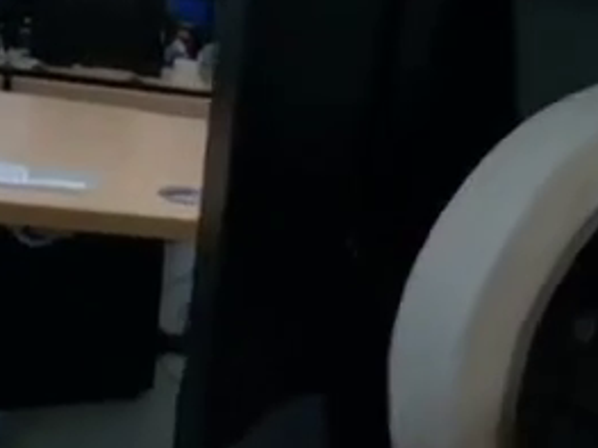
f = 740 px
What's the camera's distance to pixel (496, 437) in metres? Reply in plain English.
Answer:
It's about 0.093 m away.
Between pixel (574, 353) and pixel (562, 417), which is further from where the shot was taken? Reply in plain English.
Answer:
Pixel (574, 353).
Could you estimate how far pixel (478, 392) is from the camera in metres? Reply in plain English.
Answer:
Roughly 0.093 m from the viewpoint.
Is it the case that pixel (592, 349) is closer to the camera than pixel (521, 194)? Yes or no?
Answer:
No
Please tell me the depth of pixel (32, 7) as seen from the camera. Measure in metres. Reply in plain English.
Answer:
Estimated at 1.957 m.
